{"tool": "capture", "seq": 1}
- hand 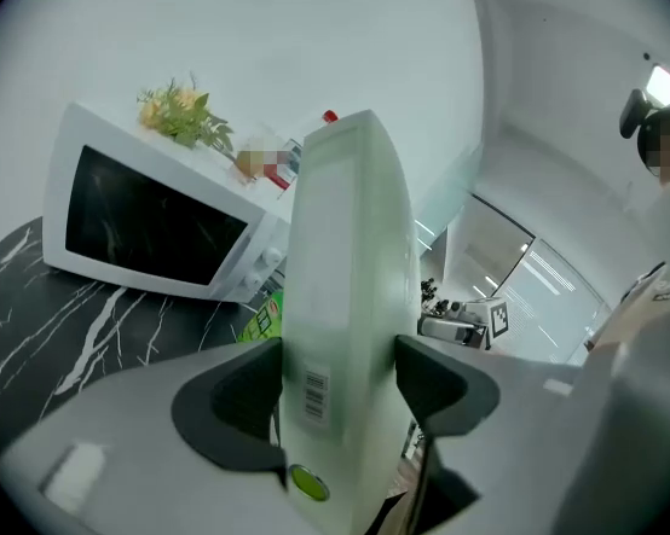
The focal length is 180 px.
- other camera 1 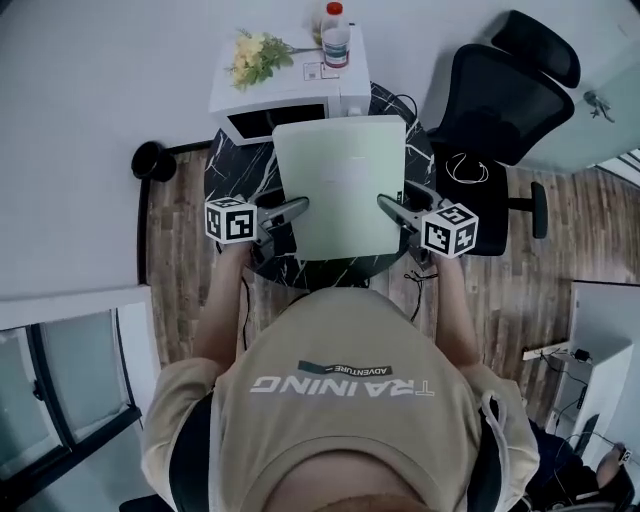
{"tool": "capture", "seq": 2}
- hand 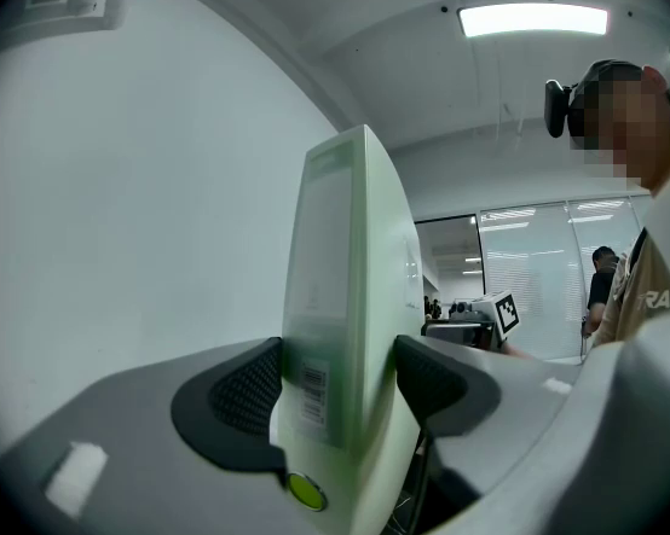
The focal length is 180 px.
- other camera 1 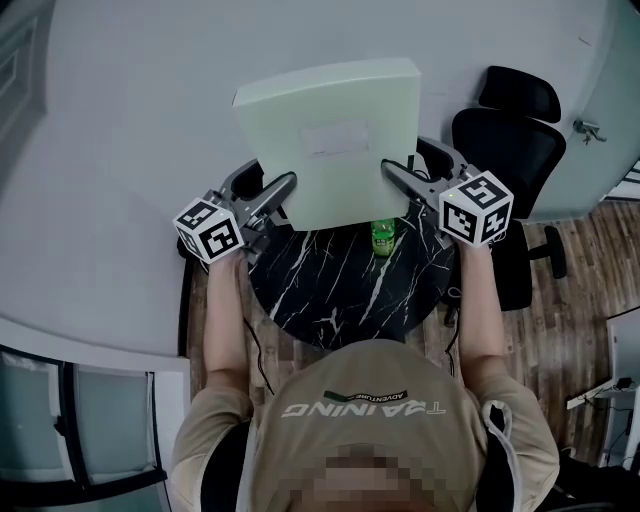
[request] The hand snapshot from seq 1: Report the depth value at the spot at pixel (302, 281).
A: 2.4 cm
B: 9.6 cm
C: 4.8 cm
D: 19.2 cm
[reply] B: 9.6 cm
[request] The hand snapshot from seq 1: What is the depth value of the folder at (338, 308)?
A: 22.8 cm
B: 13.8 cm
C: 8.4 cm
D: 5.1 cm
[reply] C: 8.4 cm
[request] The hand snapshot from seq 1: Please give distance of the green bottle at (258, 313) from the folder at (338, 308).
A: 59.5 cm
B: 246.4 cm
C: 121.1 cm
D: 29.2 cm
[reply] D: 29.2 cm
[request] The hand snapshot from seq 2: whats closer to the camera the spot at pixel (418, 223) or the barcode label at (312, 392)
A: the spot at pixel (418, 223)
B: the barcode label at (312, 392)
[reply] B: the barcode label at (312, 392)
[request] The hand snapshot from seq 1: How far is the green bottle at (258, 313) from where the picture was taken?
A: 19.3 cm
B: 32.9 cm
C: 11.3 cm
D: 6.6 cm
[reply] B: 32.9 cm
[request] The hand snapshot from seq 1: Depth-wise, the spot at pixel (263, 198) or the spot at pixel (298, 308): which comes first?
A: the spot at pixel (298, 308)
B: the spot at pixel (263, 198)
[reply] A: the spot at pixel (298, 308)
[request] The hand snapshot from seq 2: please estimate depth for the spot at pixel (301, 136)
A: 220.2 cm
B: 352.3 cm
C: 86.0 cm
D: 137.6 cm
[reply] C: 86.0 cm
